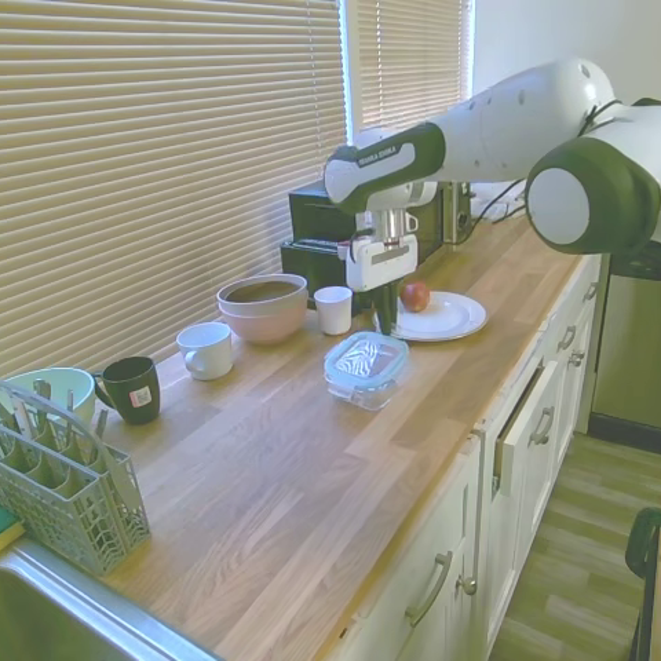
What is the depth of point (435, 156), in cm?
63.3
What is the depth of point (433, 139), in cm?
63.0
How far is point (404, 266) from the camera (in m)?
0.985
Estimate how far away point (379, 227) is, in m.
0.903
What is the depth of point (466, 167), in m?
0.633
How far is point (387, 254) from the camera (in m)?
0.939
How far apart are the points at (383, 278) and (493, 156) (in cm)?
35.8
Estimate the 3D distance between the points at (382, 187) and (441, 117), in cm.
12.3
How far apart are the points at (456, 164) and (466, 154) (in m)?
0.017
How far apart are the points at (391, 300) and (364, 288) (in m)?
0.101
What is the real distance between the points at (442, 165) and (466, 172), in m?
0.029
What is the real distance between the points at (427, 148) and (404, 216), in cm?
28.4
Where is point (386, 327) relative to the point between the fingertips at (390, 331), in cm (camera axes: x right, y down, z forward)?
-0.8, -0.7, -0.9
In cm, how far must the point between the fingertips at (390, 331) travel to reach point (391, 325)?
2.0
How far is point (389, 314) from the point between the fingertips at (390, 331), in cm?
3.9
